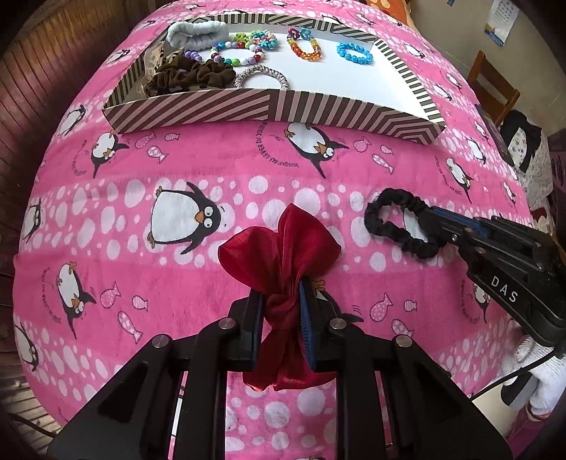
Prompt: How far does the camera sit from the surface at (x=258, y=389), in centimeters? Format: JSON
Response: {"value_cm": 9.7}

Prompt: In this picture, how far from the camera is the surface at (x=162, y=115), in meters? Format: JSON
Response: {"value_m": 0.142}

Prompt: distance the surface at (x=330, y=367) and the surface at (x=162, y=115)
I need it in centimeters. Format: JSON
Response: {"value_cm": 19.9}

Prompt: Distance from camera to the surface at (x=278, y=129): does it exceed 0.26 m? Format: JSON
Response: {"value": false}

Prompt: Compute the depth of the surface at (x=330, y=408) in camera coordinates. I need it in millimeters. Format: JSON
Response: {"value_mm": 109}

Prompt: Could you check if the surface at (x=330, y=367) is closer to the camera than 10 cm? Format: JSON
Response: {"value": true}

